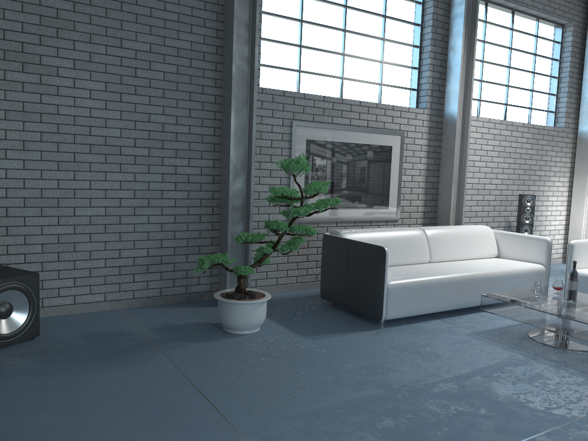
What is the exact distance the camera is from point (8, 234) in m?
3.84

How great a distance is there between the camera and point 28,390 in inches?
107

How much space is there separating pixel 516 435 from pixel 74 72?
3.85m

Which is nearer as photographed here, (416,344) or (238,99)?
(416,344)

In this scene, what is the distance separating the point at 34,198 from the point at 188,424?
2387 millimetres

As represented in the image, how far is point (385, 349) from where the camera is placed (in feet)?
11.7

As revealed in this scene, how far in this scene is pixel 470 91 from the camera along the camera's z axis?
5892 mm

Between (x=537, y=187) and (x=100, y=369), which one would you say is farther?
(x=537, y=187)

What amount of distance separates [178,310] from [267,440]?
2.24m

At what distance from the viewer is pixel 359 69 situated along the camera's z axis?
5.63 metres

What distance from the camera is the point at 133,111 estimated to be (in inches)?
166

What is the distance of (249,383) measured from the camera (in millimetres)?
2923

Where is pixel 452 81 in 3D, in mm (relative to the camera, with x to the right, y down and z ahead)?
(1818, -1594, 5852)

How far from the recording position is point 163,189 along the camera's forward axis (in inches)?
174

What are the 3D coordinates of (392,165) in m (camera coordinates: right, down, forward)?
(1.11, -0.62, 5.74)

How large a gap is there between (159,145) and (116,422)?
254cm

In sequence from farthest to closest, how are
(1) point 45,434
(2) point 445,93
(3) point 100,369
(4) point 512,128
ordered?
(4) point 512,128 > (2) point 445,93 > (3) point 100,369 > (1) point 45,434

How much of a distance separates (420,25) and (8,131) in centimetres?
452

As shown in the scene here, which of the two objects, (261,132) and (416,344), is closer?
(416,344)

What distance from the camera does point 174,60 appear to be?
4360mm

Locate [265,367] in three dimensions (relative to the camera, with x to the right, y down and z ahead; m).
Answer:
(-0.18, 0.92, 3.18)

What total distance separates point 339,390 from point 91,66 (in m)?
3.09

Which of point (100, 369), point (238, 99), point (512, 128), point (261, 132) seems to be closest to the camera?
point (100, 369)
